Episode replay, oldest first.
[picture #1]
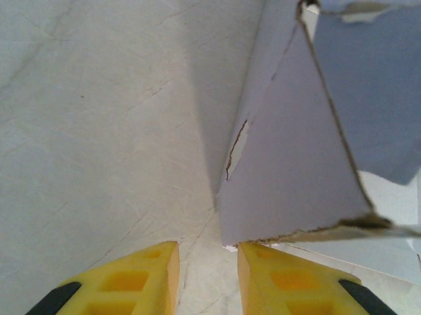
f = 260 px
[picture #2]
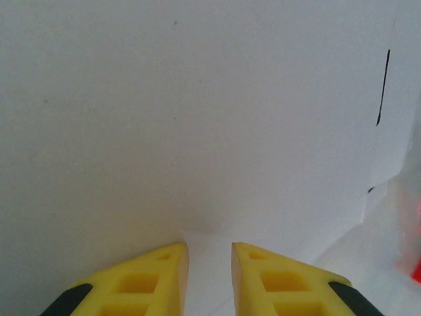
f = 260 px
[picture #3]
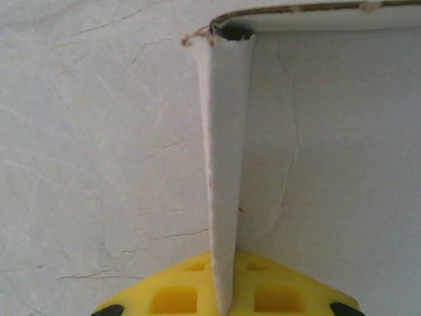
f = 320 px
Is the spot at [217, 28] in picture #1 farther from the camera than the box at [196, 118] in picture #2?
yes
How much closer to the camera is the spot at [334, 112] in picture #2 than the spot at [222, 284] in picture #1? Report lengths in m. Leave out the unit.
0.028
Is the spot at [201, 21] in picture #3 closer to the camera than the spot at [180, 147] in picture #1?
yes
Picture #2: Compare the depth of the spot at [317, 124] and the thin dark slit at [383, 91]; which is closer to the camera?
spot at [317, 124]
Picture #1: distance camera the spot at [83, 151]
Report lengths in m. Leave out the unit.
0.149
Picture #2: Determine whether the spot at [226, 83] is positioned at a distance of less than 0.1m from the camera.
yes
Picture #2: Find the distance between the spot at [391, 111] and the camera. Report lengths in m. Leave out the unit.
0.153
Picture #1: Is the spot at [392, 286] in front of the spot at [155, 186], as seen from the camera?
no
